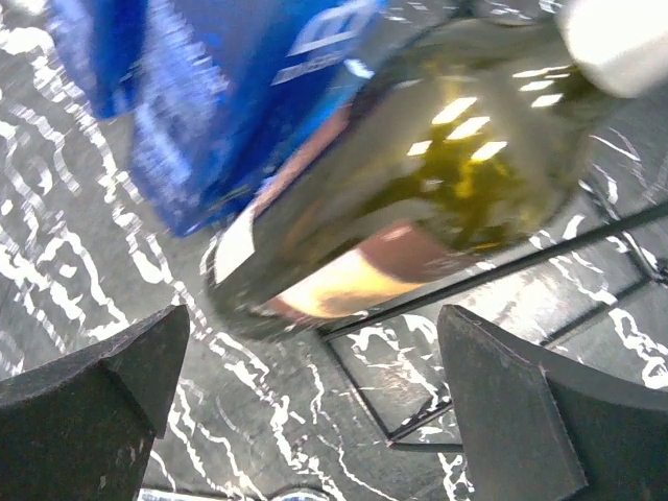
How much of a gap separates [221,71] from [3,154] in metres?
0.268

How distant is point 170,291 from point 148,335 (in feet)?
0.710

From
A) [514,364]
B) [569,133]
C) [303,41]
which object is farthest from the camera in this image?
[303,41]

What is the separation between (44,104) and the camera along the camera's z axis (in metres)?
0.320

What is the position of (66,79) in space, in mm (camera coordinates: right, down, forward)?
(-192, -122, 316)

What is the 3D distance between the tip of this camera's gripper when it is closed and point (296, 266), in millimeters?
33

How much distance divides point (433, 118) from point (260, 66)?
63mm

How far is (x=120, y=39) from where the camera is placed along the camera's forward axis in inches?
8.67

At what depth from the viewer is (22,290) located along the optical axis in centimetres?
33.1

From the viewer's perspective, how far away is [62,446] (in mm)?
74

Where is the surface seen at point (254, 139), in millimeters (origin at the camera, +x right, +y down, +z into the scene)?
(-35, -49, 197)

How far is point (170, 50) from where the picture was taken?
169 millimetres

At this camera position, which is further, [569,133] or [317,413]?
[317,413]

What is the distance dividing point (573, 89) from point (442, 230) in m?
0.047

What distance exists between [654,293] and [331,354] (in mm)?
204

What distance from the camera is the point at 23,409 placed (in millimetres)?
64

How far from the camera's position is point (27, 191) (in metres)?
0.325

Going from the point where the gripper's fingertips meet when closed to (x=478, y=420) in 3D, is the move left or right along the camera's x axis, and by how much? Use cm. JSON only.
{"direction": "right", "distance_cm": 4.9}

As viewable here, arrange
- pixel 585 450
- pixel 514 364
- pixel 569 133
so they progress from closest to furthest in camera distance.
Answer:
1. pixel 585 450
2. pixel 514 364
3. pixel 569 133

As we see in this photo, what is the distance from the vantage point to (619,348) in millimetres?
285

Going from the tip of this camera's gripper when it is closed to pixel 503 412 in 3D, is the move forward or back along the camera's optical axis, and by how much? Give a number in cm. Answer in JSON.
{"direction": "back", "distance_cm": 5.0}

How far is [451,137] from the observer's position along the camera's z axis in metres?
0.122

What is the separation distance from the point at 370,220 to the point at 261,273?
76mm

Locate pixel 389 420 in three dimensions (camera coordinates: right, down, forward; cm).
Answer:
(3.7, 11.4, 30.5)

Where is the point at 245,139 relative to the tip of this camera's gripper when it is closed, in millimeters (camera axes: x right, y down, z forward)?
(-25, -67, 44)

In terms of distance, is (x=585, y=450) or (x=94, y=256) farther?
(x=94, y=256)

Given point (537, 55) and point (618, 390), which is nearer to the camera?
point (618, 390)
